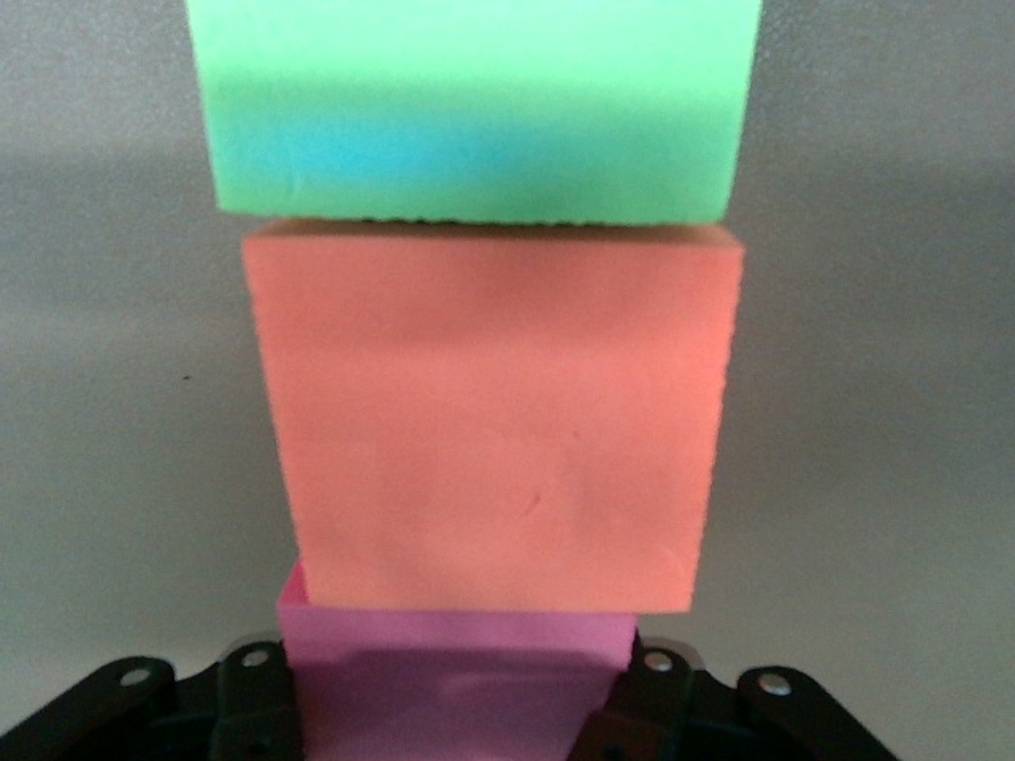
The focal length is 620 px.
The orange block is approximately 57 millimeters in width.
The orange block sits 77 millimeters from the camera.
